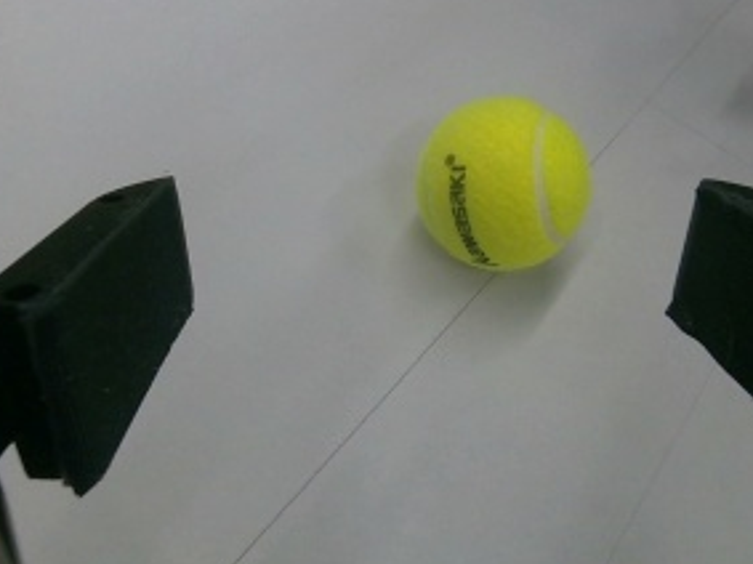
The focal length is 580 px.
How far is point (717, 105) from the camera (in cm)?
32.2
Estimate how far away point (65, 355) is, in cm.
6.6
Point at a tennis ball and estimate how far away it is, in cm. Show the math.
Pixel: (504, 184)
Edges: (504, 97), (504, 270)
Span in pixels = 270 - 97 = 173 px
Actual span ≈ 6.3 cm
Depth = focal length * actual span / span in pixels = 580 * 6.3 / 173 = 21.1 cm
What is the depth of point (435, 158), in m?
0.211
